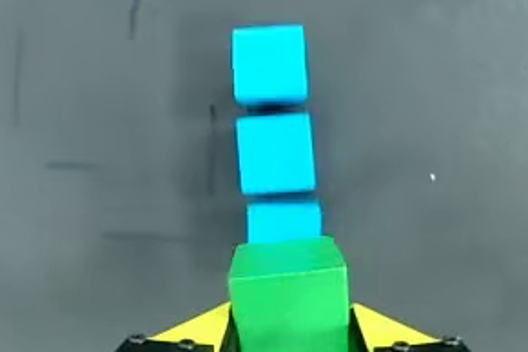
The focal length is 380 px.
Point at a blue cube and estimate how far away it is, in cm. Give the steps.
Pixel: (269, 57)
Opposite edges: (232, 67), (305, 64)
Size in the image = √((305 - 232)² + (67 - 64)²) = 73 px
Actual size ≈ 3.0 cm
Depth = focal length · actual size / size in the image = 380 · 3.0 / 73 = 15.6 cm
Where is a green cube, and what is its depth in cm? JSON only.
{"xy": [289, 283], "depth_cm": 9.3}
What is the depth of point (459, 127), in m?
0.182
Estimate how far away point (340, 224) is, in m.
0.185
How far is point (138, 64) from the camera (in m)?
0.186
